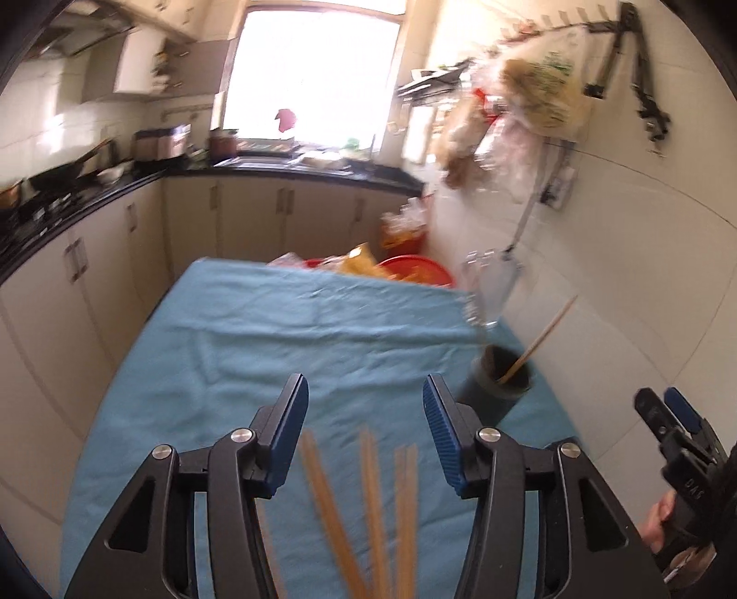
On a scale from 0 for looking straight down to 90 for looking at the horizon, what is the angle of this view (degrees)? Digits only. 58
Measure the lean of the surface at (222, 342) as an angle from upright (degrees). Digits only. 90
